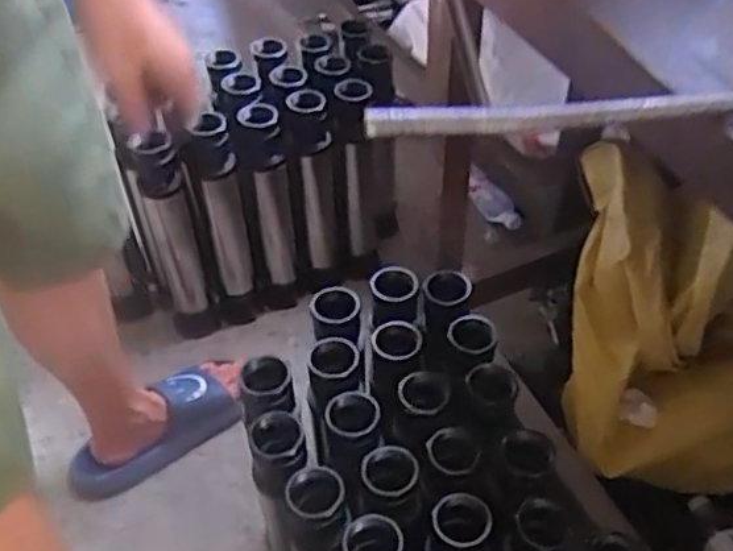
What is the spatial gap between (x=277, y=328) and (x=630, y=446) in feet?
2.041

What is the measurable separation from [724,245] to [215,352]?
80.2cm

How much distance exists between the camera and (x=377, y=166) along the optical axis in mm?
1359

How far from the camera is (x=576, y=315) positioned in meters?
1.010

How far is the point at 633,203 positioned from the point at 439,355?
338 mm

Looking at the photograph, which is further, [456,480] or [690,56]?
[456,480]

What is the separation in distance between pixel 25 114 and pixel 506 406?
1.629 feet

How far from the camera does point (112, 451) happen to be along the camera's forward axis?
1109 millimetres

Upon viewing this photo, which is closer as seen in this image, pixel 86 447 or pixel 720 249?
pixel 720 249

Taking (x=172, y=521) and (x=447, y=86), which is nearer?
(x=447, y=86)

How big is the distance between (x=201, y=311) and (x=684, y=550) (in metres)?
0.847

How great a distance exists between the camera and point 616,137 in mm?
1134

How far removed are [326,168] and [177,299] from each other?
1.052 ft

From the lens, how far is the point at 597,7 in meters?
0.594

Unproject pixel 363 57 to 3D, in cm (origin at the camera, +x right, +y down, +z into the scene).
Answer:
(-0.1, -33.9, 126.3)

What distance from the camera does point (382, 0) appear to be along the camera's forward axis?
6.479 feet

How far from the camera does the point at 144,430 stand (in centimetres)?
112.9

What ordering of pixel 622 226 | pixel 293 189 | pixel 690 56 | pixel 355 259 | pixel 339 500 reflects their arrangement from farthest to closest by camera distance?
pixel 355 259, pixel 293 189, pixel 622 226, pixel 339 500, pixel 690 56

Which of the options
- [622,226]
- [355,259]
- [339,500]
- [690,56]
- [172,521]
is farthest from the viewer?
[355,259]

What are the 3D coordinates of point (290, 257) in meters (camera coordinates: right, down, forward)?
(-0.124, -0.027, 1.337)

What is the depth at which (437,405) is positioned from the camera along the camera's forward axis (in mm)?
787

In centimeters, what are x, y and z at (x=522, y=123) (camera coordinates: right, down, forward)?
(9.8, -9.3, 48.3)

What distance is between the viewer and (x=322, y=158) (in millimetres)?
1244
